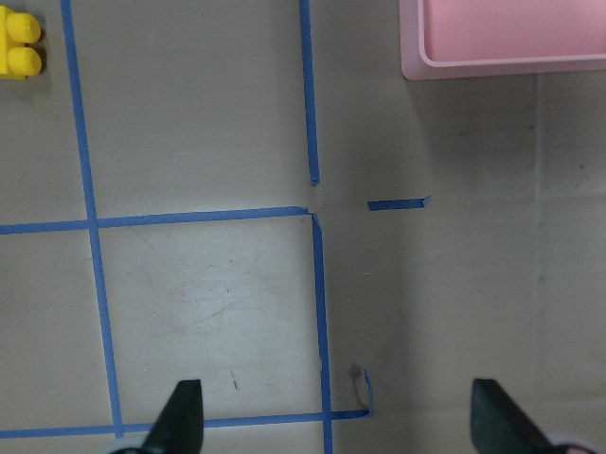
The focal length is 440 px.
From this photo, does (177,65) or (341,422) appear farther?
(341,422)

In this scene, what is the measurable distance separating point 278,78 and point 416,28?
0.144 meters

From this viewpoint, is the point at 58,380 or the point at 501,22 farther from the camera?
the point at 58,380

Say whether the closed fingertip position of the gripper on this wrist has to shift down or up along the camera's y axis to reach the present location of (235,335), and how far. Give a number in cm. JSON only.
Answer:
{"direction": "down", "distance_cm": 6.1}

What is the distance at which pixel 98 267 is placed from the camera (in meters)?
0.478

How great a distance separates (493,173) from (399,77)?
0.471 feet

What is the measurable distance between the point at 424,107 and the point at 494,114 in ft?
0.244

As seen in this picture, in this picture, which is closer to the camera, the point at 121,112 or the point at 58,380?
the point at 121,112

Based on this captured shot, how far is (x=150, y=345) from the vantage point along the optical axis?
49.1cm

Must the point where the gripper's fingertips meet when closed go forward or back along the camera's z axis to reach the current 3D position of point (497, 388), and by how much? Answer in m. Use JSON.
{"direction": "back", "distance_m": 0.025}

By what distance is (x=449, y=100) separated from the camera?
0.457 meters

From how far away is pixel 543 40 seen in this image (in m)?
0.447

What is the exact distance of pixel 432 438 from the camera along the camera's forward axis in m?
0.509

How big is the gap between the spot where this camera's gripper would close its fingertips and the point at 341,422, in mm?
384

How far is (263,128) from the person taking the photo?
45.9cm

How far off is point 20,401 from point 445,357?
0.486 metres

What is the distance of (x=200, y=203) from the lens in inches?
18.49

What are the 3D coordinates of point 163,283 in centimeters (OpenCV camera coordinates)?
(-15.6, 6.0, 48.1)

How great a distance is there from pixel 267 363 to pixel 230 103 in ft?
0.942

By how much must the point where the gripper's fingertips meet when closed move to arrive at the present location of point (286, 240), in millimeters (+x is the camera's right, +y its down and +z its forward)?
(-33, -45, 316)

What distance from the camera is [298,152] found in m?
0.463

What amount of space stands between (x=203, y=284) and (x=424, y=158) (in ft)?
0.901

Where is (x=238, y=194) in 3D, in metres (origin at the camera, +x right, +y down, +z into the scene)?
(-0.072, -0.037, 0.469)

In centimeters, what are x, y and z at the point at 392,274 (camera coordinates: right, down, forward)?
(9.6, 5.0, 48.2)

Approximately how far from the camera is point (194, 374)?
0.496m
